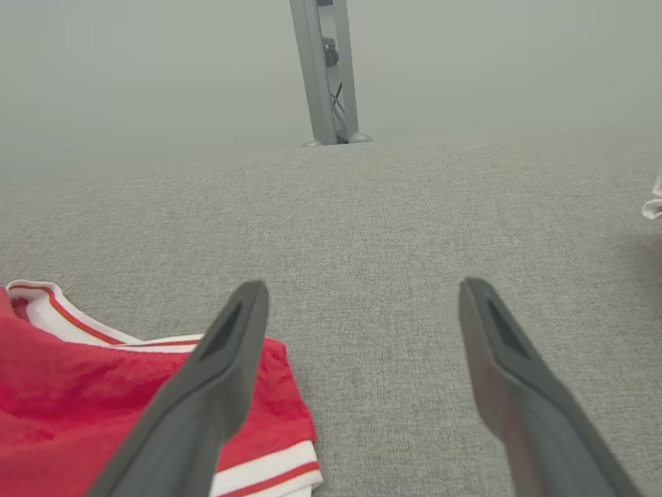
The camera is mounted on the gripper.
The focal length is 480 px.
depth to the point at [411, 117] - 72.5cm.
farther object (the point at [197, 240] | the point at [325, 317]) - The point at [197, 240].
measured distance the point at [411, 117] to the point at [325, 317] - 54.8cm.
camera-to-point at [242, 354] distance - 8.4cm.
